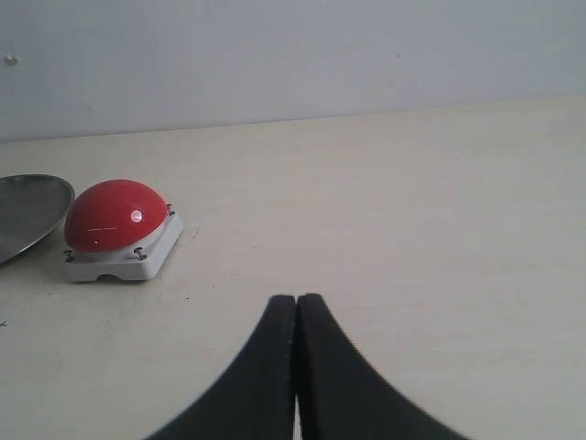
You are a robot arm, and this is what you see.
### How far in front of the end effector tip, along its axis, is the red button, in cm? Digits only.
26.2

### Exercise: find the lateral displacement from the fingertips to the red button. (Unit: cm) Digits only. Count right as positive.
-15.0

